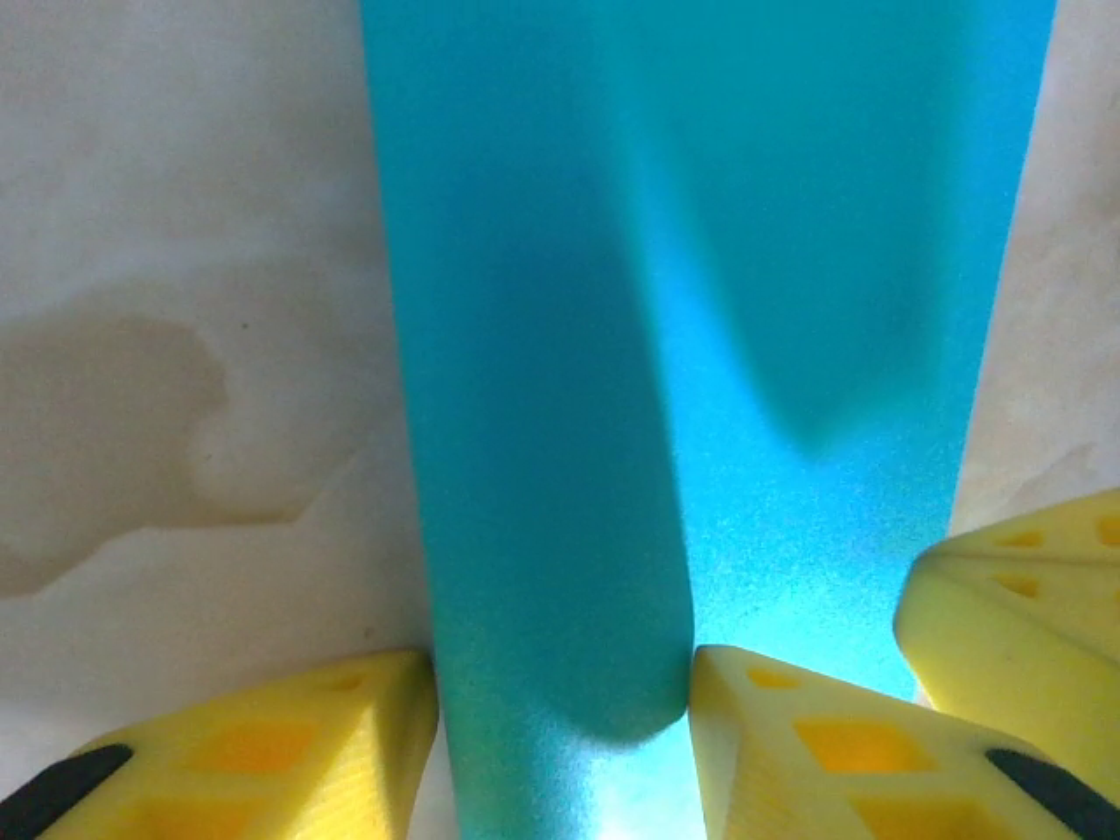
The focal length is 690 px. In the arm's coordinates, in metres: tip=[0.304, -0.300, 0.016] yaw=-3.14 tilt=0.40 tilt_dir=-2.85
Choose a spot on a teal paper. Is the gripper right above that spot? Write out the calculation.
Teal paper: at (697, 235)
Where the gripper would land: (552, 673)
Offset right in the picture ≈ 0.017 m
Offset up in the picture ≈ 0.058 m
Picture right, in the arm's axes = (cos(yaw), sin(yaw)) = (cos(-3.14), sin(-3.14)) = (-1.000, -0.002)
Picture up, in the arm's axes = (-sin(yaw), cos(yaw)) = (0.002, -1.000)
Move = offset right · picture right + offset up · picture up = 0.017 · (-1.000, -0.002) + 0.058 · (0.002, -1.000) = (-0.017, -0.058) m
New position = tip + move = (0.304, -0.300) + (-0.017, -0.058) = (0.287, -0.358) m
Length of the move = √((-0.017)² + (-0.058)²) = 0.060 m
Lined up (within 0.02 m)? 0.060 ≥ 0.02, so no
